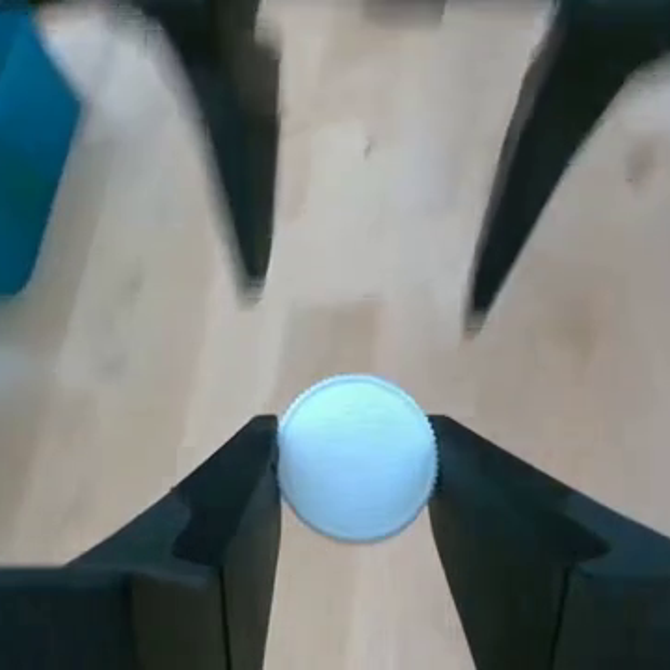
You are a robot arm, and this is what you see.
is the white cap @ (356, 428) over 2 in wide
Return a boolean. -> False
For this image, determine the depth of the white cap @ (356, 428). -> I'd estimate 3.7 in.
